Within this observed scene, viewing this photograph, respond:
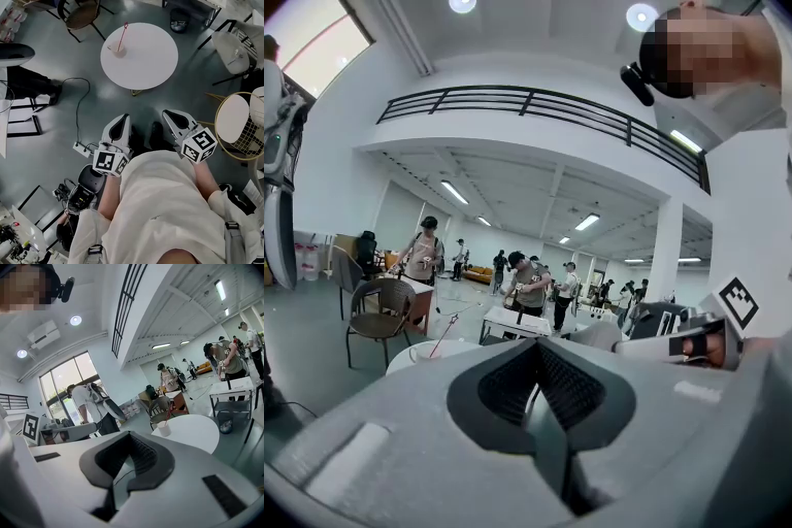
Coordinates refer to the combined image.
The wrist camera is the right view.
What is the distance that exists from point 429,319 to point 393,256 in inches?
78.76

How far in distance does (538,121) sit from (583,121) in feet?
2.363

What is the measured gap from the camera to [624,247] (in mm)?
4619

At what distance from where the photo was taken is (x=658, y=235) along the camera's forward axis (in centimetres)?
165.2

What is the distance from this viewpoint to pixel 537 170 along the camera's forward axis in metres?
2.359

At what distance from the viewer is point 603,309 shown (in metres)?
3.973

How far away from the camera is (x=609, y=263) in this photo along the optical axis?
194.14 inches

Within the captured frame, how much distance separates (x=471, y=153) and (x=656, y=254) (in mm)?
3236

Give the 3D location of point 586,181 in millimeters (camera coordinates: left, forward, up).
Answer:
(-954, 2248, 1361)

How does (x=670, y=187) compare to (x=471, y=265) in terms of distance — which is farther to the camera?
(x=471, y=265)

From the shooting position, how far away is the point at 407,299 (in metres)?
1.141

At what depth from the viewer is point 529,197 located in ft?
11.471

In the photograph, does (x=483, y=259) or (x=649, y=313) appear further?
(x=483, y=259)

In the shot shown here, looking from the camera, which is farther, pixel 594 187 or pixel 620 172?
pixel 594 187

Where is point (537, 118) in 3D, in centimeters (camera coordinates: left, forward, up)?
(-8.7, 164.2, 198.2)

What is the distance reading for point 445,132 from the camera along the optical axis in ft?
5.136

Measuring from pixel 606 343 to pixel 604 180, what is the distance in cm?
225.4
